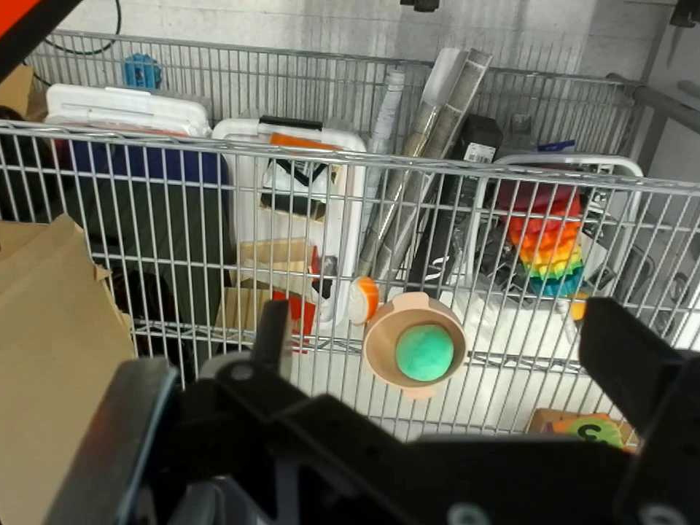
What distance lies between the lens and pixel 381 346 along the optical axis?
2.118 ft

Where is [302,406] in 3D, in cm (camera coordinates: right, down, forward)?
(-0.8, 2.6, 9.5)

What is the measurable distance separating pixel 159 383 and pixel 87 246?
0.590 meters

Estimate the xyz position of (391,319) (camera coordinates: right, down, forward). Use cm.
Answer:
(4.8, 6.6, 62.0)

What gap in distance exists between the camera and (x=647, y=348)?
12.8cm

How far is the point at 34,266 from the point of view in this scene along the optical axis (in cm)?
55.1

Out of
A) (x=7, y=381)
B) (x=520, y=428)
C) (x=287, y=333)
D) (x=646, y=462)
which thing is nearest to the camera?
(x=646, y=462)

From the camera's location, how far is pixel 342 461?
0.081m

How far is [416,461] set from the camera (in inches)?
3.12

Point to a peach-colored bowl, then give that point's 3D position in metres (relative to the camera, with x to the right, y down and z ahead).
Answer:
(380, 352), at (0.036, 0.109, 0.645)

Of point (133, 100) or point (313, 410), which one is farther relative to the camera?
point (133, 100)

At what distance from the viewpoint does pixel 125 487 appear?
0.081 metres

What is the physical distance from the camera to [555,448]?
0.094m

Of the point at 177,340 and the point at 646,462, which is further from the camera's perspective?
the point at 177,340

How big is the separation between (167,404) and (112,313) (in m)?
0.624

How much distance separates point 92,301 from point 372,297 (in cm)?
33.2

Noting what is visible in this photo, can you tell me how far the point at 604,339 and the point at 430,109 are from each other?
1028 millimetres

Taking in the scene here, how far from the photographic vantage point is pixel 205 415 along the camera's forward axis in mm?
110
